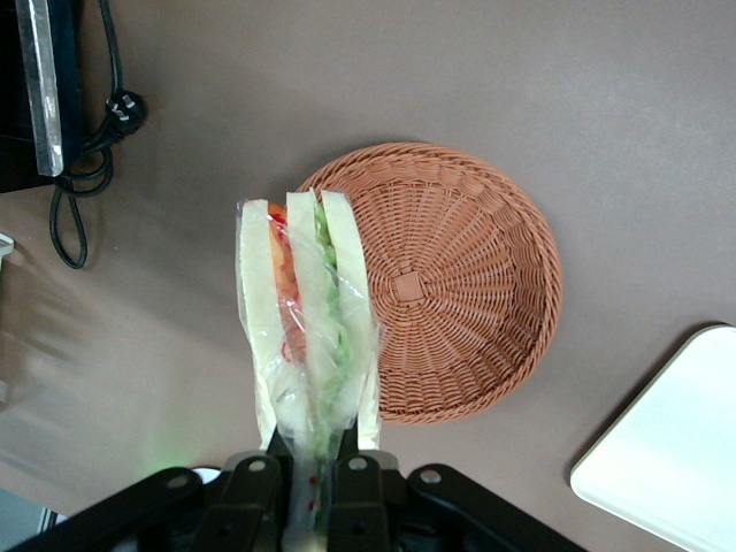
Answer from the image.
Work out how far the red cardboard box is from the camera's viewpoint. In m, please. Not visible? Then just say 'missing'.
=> missing
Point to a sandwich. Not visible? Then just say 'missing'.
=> 307,322
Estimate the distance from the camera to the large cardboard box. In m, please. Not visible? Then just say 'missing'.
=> missing
